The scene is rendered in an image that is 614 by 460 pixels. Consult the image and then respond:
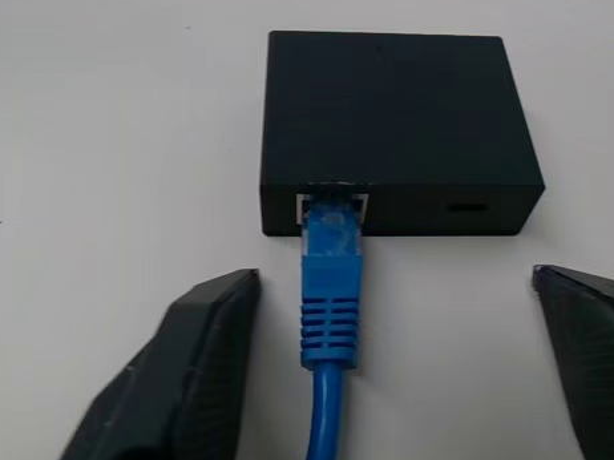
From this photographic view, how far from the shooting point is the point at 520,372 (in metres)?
0.101

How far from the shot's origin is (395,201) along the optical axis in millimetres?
105

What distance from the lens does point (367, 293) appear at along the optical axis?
0.111m

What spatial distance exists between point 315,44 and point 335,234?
0.048 metres

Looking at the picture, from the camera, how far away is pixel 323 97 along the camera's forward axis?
4.44 inches

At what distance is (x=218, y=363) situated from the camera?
0.074 m

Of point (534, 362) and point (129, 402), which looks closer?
point (129, 402)

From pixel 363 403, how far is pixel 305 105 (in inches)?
2.42

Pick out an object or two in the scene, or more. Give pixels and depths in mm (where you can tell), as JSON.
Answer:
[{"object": "blue Ethernet cable", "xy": [328, 305]}, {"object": "small black box", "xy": [395, 128], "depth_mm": 108}]

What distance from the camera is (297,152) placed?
10.5 centimetres

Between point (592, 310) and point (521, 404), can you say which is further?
point (521, 404)

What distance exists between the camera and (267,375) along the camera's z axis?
10.0cm

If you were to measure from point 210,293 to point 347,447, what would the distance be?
0.037 meters

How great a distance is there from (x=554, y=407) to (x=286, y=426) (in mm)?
51

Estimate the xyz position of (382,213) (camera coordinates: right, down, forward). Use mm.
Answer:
(16, -3, 109)

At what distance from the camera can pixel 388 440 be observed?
9.5 cm

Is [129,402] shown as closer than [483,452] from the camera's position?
Yes

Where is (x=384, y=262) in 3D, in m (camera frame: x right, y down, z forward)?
(0.017, 0.007, 0.114)
